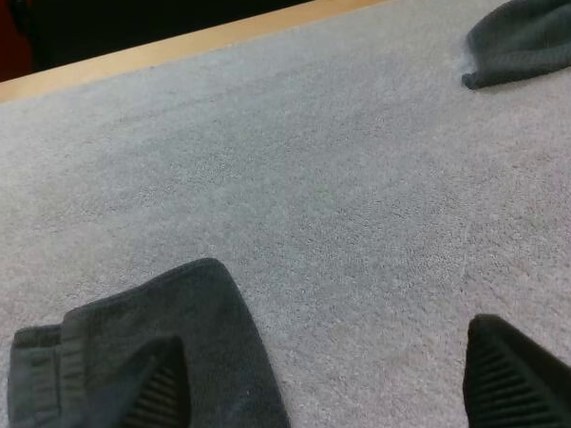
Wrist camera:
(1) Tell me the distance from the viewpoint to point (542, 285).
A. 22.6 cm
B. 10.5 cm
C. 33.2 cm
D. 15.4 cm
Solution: C.
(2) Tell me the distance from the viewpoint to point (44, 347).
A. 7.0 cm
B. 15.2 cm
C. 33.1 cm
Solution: C.
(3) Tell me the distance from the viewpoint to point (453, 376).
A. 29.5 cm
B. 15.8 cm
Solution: A.
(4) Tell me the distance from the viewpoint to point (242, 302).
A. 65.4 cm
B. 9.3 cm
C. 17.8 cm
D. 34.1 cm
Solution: D.
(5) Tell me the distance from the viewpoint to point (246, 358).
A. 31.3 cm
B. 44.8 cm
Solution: A.
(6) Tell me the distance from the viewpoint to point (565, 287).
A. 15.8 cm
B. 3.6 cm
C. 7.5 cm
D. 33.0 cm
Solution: D.
